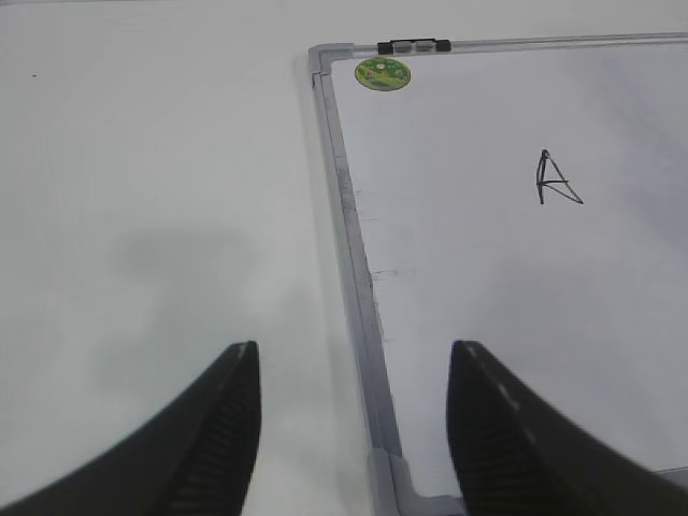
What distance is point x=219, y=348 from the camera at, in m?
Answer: 0.342
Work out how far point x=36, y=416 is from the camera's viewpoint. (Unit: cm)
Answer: 31.2
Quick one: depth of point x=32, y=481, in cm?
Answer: 29.1
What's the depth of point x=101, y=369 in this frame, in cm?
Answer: 33.2
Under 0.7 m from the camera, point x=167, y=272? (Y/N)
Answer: Y
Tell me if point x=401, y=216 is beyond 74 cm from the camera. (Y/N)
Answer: N
